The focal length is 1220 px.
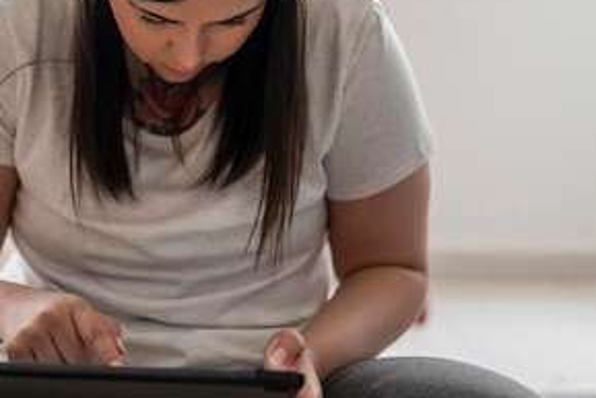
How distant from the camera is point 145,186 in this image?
999mm

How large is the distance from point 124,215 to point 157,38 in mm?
174

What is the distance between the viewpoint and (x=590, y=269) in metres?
2.46

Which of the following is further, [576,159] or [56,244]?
[576,159]

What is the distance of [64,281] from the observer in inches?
40.0

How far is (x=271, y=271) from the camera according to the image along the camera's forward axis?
3.35 ft

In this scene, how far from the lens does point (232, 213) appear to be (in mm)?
995

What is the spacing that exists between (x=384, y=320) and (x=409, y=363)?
0.08m

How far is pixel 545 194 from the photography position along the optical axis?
246 centimetres

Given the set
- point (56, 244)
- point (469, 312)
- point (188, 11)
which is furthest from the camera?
point (469, 312)

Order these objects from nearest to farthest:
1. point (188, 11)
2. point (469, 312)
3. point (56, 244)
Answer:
point (188, 11)
point (56, 244)
point (469, 312)

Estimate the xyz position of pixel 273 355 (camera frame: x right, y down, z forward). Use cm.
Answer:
(-2, 11, 85)

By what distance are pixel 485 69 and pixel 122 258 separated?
1.53 m

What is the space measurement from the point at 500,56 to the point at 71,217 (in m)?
1.55

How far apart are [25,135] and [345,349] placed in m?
0.31

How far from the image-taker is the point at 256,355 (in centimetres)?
98

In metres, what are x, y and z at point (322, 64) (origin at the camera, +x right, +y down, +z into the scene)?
(0.02, -0.11, 1.00)

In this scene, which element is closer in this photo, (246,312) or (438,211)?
(246,312)

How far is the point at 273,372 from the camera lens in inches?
31.0

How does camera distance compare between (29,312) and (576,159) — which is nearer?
(29,312)

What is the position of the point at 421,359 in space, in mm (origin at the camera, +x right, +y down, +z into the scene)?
(95, 124, 962)

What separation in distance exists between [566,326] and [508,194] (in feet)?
1.48

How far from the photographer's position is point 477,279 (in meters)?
2.44
